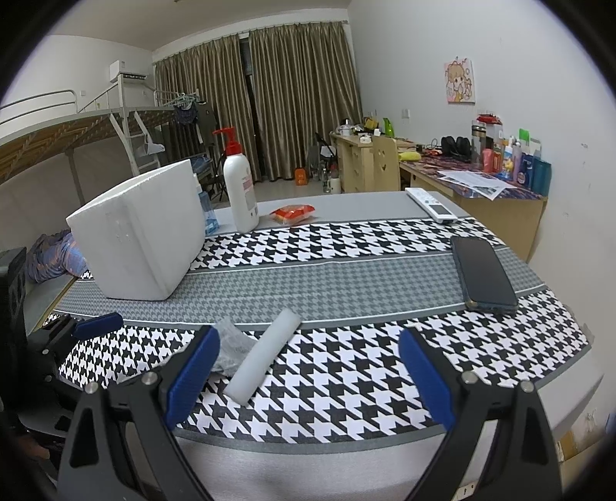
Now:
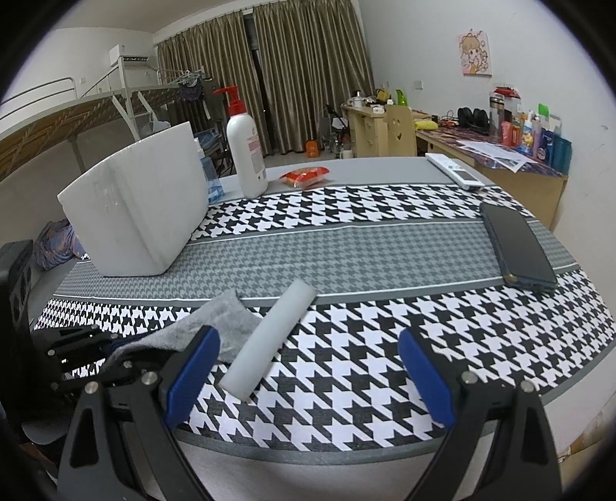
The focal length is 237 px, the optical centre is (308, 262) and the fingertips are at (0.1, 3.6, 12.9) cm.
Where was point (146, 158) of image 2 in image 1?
[154, 196]
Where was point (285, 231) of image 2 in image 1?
[275, 265]
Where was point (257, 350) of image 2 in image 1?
[253, 365]
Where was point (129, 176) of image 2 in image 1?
[140, 211]
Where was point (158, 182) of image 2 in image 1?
[163, 217]
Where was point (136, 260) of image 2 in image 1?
[144, 287]
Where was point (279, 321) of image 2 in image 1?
[271, 342]
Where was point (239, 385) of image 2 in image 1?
[239, 393]
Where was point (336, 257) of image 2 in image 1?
[318, 289]
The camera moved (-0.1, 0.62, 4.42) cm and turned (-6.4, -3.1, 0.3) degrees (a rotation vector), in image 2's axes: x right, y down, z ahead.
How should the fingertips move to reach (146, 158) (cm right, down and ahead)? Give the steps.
In image 1: (154, 196)
Lens distortion: too large to triangulate
Estimated depth: about 20.9 cm
Right of the camera: about -19.0 cm
Down from the camera: about -12.2 cm
From the fingertips = (right, down, depth) - fingertips = (-19.0, -12.2, 20.9) - (0.1, 3.6, 12.9) = (-19.1, -15.8, 8.0) cm
Would closing now pinch that exact spot? no
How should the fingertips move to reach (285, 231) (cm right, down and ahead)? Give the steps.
In image 1: (275, 265)
Lens distortion: small
Corrected for the turn = (275, 265) rotated by (6.4, 3.1, -0.3) degrees = (288, 239)
Disparity in y = 239 - 231 = 8 px, too small to triangulate
Estimated depth: about 29.0 cm
Right of the camera = (x - centre x) * depth / focal length = (285 - 308) * 29.0 / 237 = -2.8 cm
Down from the camera = (y - centre y) * depth / focal length = (231 - 262) * 29.0 / 237 = -3.8 cm
From the fingertips = (right, down, depth) - fingertips = (-2.8, -3.8, 29.0) - (0.1, 3.6, 12.9) = (-2.9, -7.4, 16.1) cm
Would closing now pinch that exact spot? no
